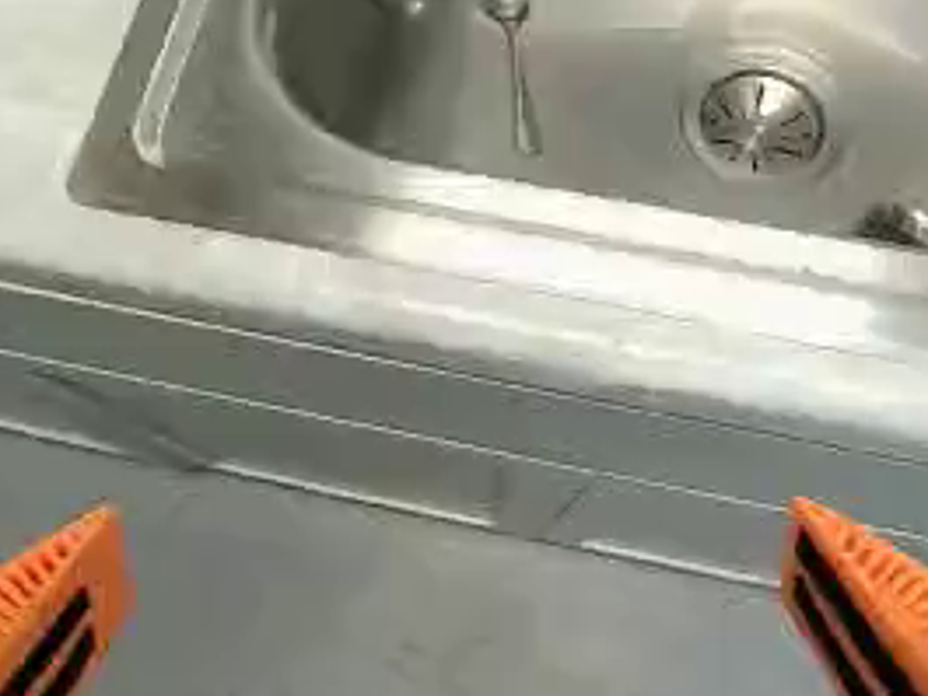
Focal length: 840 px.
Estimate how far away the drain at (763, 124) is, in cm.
58.7
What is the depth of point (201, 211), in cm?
32.2
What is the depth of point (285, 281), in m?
0.314
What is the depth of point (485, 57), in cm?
59.9
